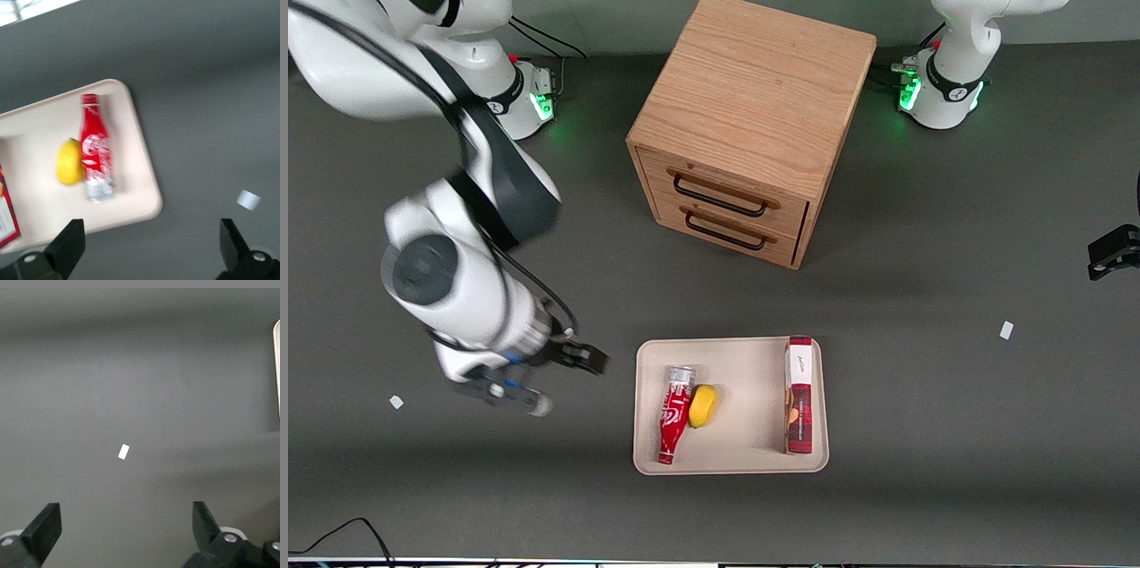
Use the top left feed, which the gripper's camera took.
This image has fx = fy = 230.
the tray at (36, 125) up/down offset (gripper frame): Up by 5.1cm
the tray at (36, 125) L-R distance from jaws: Left by 24.5cm
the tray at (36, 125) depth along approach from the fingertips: 30.5cm
